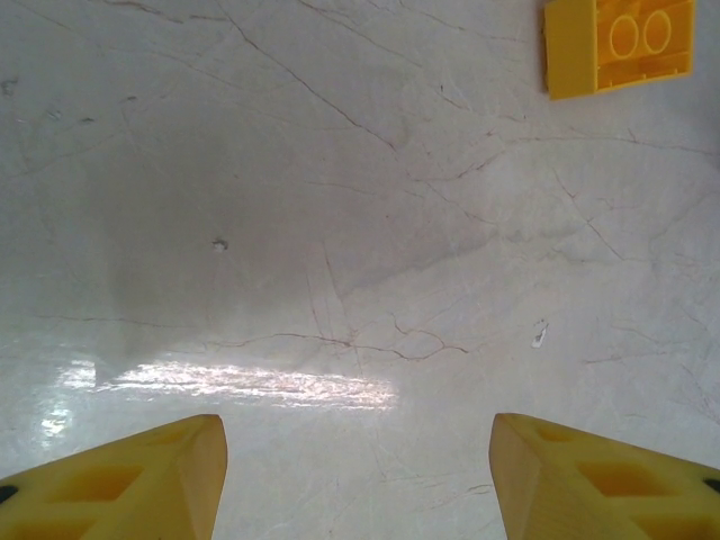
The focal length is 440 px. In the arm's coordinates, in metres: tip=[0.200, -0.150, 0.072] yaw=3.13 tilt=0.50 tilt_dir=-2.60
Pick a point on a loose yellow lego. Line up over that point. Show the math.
Loose yellow lego: at (617, 43)
Where the gripper would land: (281, 349)
Error right in the image: about 0.110 m
Error up in the image: about 0.097 m
Image right, in the arm's axes = (cos(yaw), sin(yaw)) = (cos(3.13), sin(3.13)) = (-1.000, 0.012)
Image up, in the arm's axes = (-sin(yaw), cos(yaw)) = (-0.012, -1.000)
Move = error right * image right + error up * image up = 0.110 * (-1.000, 0.012) + 0.097 * (-0.012, -1.000) = (-0.111, -0.096) m
New position = tip + move = (0.200, -0.150) + (-0.111, -0.096) = (0.089, -0.246) m
Length of the move = sqrt((-0.111)^2 + (-0.096)^2) = 0.147 m
Lined up before the move (within 0.02 m)? 0.147 >= 0.02, so no
